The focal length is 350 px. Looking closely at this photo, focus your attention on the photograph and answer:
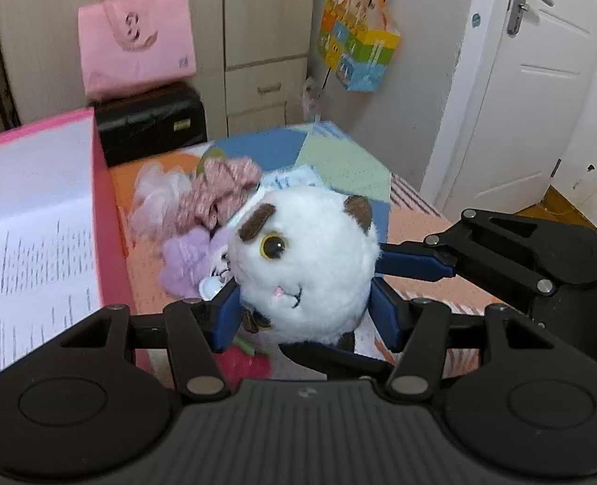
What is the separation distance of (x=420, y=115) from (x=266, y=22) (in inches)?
24.14

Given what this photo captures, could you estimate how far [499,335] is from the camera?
7.3 cm

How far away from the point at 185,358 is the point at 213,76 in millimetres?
1149

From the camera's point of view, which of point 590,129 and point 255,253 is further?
point 590,129

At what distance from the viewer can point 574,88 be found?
3.026 feet

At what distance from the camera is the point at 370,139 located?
3.512 feet

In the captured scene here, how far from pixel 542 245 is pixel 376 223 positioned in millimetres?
235

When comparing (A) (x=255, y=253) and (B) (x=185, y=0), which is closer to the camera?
(A) (x=255, y=253)

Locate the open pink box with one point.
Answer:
(100, 214)

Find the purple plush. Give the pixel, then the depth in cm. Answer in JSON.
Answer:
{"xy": [189, 256], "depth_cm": 26.3}

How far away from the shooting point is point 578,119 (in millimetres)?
1089

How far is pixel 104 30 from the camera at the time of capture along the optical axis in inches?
26.34

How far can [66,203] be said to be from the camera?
1.108 feet

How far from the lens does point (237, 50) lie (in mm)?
1015

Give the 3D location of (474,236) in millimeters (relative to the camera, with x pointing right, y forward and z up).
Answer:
(91, 164, 1)

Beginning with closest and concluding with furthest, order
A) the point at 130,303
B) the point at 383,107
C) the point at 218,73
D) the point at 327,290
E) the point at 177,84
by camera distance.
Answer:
the point at 327,290 → the point at 130,303 → the point at 177,84 → the point at 383,107 → the point at 218,73

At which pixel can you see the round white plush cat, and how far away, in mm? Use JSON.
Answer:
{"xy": [304, 274], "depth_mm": 128}

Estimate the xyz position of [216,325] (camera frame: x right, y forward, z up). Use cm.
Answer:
(-2.6, 10.7, -2.7)

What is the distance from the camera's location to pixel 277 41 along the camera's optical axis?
107.2 centimetres

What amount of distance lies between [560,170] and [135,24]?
5.879 feet
